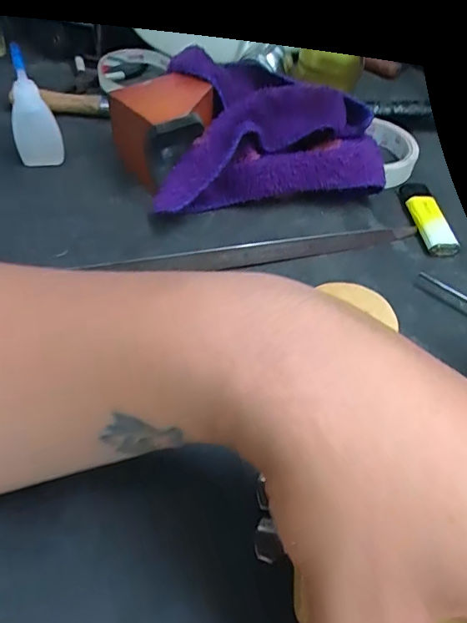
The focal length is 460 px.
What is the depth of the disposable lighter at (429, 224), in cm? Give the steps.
Opposite edges: (408, 183), (448, 256)
Real size ≈ 6.3 cm
Size in the image = √((448 - 408)² + (256 - 183)²) = 83 px
Distance = focal length · real size / size in the image = 460 · 6.3 / 83 = 34.9 cm
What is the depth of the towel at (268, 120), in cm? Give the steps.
Opposite edges: (163, 181), (385, 181)
Real size ≈ 17.0 cm
Size in the image = 385 - 163 = 222 px
Distance = focal length · real size / size in the image = 460 · 17.0 / 222 = 35.2 cm
